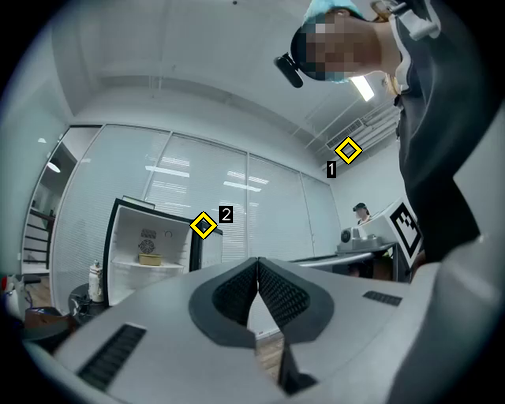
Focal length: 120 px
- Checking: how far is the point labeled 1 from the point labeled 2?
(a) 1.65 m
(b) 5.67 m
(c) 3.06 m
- (c)
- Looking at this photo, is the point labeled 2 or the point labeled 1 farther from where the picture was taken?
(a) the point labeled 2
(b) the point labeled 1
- (b)
